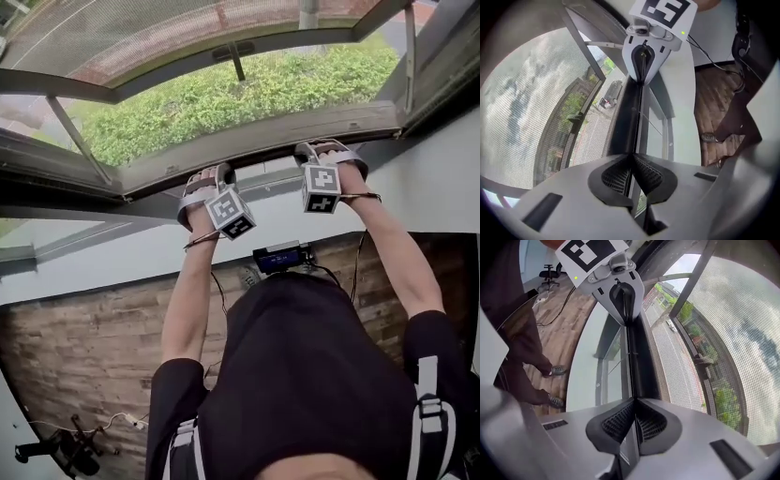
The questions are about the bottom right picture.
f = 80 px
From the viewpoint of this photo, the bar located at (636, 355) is 13.6 cm away.
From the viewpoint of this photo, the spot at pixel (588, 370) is 90.2 cm away.
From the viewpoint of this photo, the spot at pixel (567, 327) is 106.6 cm away.
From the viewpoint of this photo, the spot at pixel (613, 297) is 12.6 cm away.
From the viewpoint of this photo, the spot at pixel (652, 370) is 11.4 cm away.
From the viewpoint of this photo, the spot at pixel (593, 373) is 91.8 cm away.
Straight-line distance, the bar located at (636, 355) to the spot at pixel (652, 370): 4.0 cm.
